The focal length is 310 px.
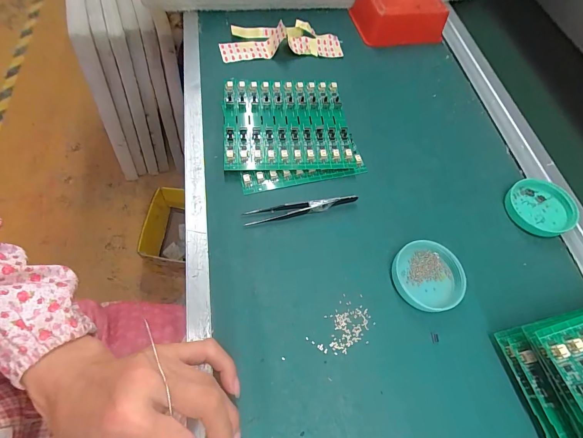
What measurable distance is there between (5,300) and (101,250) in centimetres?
92.2

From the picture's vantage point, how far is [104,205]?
1.104m

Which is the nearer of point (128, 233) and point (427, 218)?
point (427, 218)

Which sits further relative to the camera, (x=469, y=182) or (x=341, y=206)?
(x=469, y=182)

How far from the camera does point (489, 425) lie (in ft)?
0.792

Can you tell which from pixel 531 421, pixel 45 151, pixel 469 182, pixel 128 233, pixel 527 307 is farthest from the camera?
pixel 45 151

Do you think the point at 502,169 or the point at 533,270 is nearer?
the point at 533,270

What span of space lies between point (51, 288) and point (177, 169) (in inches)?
38.89

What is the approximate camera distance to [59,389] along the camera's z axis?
20.8cm

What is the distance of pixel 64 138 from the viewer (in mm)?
1253

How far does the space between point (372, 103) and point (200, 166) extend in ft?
0.797

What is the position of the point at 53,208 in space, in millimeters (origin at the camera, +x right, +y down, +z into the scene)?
(-850, -36, 1096)

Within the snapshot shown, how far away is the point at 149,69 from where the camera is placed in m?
0.832

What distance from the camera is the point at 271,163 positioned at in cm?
32.4

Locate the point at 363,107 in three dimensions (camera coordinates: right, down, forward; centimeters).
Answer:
(9.6, -14.8, 41.0)

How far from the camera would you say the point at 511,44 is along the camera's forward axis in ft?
1.822

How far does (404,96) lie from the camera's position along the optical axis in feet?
1.366

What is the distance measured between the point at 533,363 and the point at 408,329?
9.6 cm

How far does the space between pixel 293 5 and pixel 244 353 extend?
523 mm

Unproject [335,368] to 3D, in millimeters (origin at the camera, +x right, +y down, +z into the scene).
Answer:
(36, 121, 249)

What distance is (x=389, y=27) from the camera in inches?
17.71

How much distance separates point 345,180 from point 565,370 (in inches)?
9.22

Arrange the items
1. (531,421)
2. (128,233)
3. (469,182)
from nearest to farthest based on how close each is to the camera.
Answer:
1. (531,421)
2. (469,182)
3. (128,233)
